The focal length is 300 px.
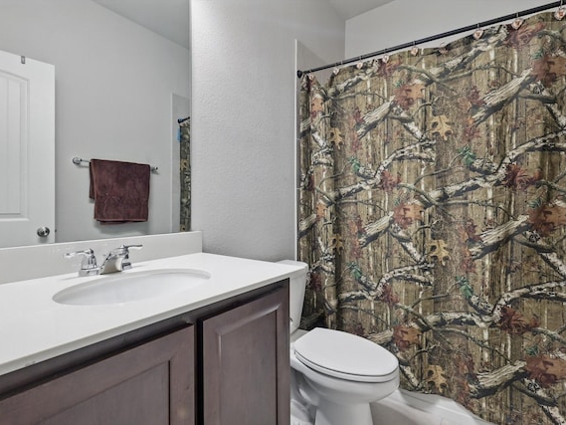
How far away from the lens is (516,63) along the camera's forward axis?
4.49 ft

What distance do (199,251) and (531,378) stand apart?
1.60m

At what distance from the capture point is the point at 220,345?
0.76m

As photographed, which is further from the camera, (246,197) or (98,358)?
(246,197)

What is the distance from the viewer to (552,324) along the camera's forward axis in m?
1.34

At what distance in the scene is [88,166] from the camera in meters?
1.04

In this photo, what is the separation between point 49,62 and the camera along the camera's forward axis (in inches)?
37.6

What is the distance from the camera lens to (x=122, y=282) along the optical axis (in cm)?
95

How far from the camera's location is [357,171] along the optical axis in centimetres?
177

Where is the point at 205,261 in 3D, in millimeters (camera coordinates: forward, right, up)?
(1171, -299, -188)

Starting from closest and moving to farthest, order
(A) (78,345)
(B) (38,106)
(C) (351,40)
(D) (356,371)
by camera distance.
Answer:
(A) (78,345)
(B) (38,106)
(D) (356,371)
(C) (351,40)

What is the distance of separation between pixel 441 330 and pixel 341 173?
3.26ft

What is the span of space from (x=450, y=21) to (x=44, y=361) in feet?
8.97

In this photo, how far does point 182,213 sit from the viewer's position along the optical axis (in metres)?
1.33

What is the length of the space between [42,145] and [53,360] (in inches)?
28.5

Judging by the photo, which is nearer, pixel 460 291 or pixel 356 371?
pixel 356 371

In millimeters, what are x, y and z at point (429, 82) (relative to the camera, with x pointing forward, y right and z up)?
(1558, 746, 665)

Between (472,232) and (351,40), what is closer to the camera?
(472,232)

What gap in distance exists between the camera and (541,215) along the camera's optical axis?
1.36 metres

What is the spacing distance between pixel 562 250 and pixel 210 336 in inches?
59.6

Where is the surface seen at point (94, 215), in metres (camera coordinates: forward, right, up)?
(1.06, -0.66, -0.01)

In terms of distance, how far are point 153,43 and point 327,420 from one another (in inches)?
69.6

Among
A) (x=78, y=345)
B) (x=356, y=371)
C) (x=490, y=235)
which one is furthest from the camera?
(x=490, y=235)
